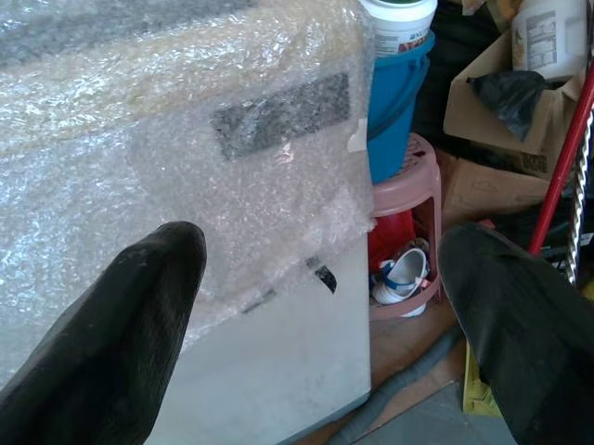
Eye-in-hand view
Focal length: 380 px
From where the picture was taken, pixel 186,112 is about 31 cm away.
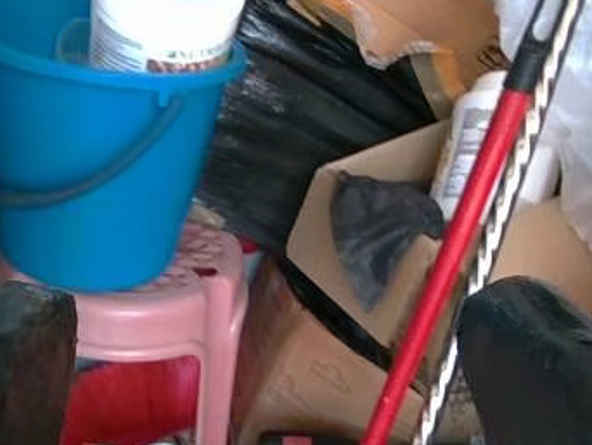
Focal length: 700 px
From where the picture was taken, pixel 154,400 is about 91 cm away.
